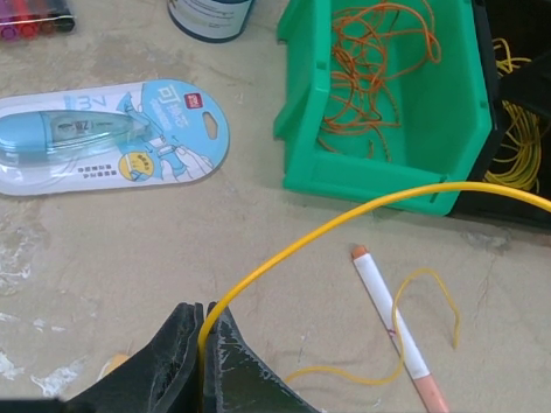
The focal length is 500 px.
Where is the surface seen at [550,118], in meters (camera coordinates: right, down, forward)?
(0.181, -0.058, 0.351)

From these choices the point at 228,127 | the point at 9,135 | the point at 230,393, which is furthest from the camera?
the point at 228,127

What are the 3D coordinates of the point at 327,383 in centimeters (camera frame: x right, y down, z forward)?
(3.1, 10.9, 30.9)

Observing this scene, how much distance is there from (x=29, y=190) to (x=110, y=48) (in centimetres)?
12.3

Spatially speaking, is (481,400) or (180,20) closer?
(481,400)

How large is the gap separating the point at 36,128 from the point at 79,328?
12.0 cm

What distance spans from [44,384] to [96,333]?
0.038 metres

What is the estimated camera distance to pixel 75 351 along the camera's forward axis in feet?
0.874

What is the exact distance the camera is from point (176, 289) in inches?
11.80

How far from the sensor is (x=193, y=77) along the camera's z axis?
0.365 m

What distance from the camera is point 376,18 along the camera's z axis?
15.69 inches

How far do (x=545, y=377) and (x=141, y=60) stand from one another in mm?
366

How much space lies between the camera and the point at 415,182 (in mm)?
341

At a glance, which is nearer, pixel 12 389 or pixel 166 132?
pixel 12 389

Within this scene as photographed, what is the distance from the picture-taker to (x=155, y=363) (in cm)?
9.1

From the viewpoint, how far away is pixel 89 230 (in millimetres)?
296

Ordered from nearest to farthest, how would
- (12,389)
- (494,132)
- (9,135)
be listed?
(12,389) < (9,135) < (494,132)

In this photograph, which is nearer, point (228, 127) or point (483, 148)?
point (483, 148)

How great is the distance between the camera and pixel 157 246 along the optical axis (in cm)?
30.6

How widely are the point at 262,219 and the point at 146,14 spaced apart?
0.588ft

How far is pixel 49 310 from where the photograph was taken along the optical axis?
27.0cm

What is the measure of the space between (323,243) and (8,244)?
200 millimetres

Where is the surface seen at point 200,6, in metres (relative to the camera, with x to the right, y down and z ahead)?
(-0.053, -0.139, 0.352)
